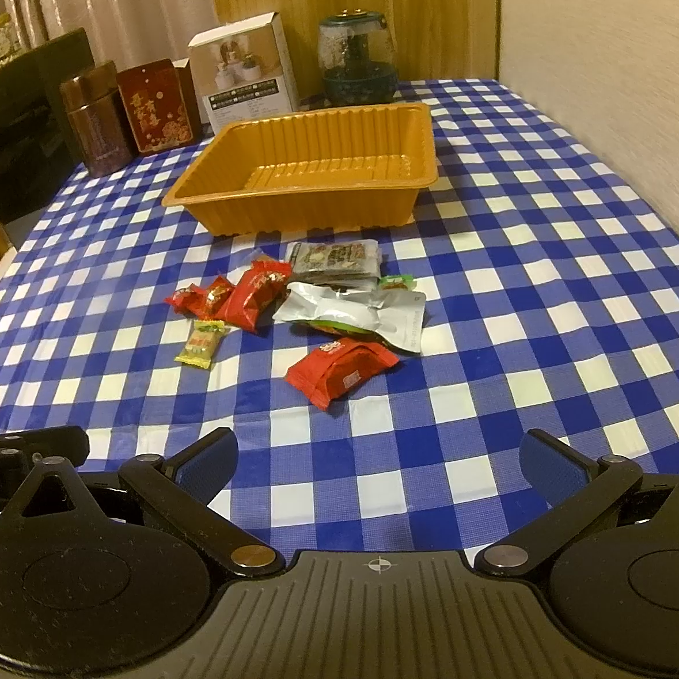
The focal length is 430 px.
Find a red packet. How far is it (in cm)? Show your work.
Location: (342, 371)
Opposite edges: (301, 391), (378, 342)
Size in pixels = √((378 − 301)² + (391 − 342)²) = 91 px
Physical size ≈ 6.4 cm
Distance from the camera = focal length × physical size ÷ size in pixels = 430 × 6.4 ÷ 91 = 30.2 cm
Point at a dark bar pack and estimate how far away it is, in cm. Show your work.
Location: (337, 258)
Opposite edges: (290, 265), (381, 262)
Size in pixels = √((381 − 290)² + (265 − 262)²) = 91 px
Physical size ≈ 7.9 cm
Distance from the camera = focal length × physical size ÷ size in pixels = 430 × 7.9 ÷ 91 = 37.3 cm
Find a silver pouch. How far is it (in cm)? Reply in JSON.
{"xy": [363, 313], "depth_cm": 31.7}
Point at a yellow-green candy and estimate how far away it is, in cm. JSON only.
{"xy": [201, 342], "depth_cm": 33.4}
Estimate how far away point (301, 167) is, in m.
0.532
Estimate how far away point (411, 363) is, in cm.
31.0
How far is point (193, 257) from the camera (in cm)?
43.0
